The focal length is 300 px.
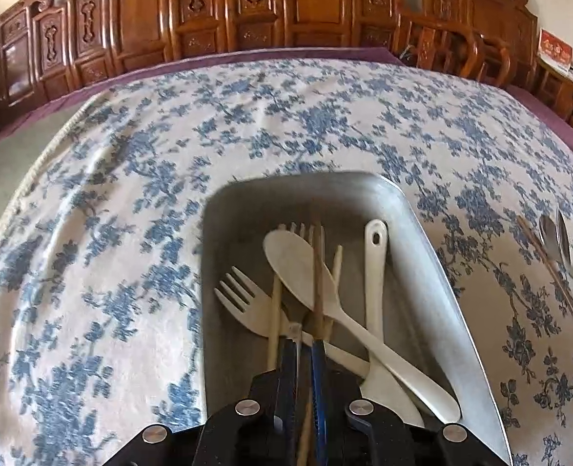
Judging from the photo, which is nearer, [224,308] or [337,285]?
[224,308]

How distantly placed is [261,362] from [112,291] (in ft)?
0.414

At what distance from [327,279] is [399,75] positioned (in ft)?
1.663

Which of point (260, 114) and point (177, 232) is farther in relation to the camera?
point (260, 114)

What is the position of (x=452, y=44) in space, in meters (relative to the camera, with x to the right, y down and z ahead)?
(0.483, -0.598, 0.680)

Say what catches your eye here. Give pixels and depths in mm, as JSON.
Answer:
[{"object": "metal box", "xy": [432, 284], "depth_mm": 147}, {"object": "pale fork", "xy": [240, 295], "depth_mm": 173}, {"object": "wooden chopstick", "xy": [318, 279], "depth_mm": 177}]

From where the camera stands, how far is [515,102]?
523 millimetres

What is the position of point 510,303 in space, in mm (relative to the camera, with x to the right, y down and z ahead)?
(175, 49, 182)

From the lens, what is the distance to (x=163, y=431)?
0.062 meters

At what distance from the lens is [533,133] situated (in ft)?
1.348

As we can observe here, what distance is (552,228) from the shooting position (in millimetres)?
221

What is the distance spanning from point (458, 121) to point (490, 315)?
0.329 metres

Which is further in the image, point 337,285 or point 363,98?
point 363,98

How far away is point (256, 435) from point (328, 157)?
0.267m

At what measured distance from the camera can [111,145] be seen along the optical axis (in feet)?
1.083

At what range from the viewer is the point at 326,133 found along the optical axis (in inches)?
12.91

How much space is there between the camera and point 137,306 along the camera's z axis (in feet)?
0.611

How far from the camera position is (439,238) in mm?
224
